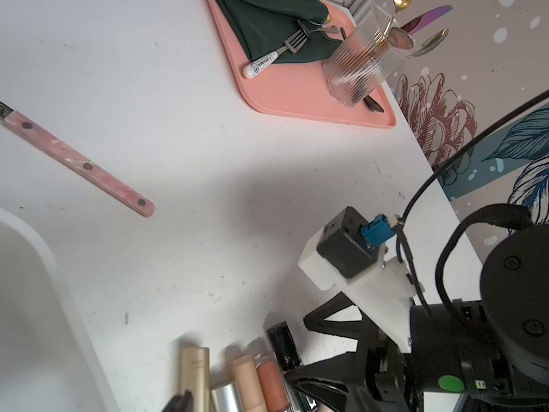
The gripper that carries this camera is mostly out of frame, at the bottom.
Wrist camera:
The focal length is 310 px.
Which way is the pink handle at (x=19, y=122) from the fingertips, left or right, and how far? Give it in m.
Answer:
Should be 0.18 m to the left.
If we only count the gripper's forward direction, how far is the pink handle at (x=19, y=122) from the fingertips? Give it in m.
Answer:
The pink handle at (x=19, y=122) is 0.17 m ahead.
